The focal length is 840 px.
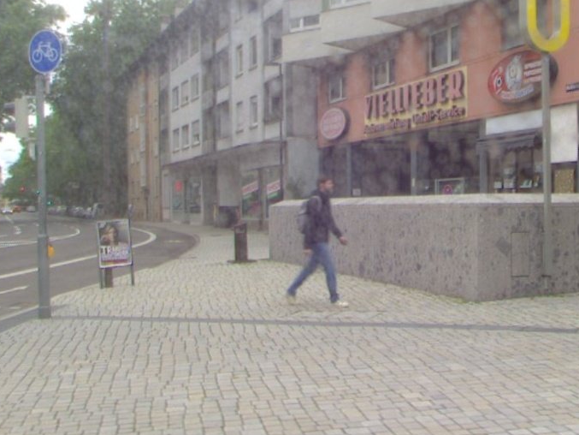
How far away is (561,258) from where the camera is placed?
1217 cm

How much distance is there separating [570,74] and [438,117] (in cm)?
644

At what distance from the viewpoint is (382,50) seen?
30623 mm

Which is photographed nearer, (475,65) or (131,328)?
(131,328)

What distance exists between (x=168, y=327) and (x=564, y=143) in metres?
13.6

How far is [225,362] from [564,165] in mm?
15191

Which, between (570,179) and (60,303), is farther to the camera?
(570,179)

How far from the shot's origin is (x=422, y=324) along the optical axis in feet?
32.5

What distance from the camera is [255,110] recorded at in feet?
139

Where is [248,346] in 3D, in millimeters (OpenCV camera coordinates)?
(-429, 1320, 9029)

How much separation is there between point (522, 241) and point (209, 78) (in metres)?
41.4

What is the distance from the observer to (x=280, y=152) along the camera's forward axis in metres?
37.7

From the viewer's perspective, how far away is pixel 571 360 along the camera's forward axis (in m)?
7.60

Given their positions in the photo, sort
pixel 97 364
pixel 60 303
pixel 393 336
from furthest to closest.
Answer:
pixel 60 303 → pixel 393 336 → pixel 97 364

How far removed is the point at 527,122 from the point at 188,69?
36.3 meters

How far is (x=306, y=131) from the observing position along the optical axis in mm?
37114

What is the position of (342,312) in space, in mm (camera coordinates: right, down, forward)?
(724, 1230, 11238)

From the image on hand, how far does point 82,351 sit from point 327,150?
91.9ft

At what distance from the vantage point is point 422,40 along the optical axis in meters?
27.6

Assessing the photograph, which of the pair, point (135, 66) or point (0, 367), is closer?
point (0, 367)

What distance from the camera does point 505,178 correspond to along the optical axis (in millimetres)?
23552

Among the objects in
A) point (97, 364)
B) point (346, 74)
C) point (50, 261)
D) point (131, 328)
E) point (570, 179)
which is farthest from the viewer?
point (346, 74)

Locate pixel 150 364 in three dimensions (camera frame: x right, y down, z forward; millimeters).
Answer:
(-1323, 1367, 8234)
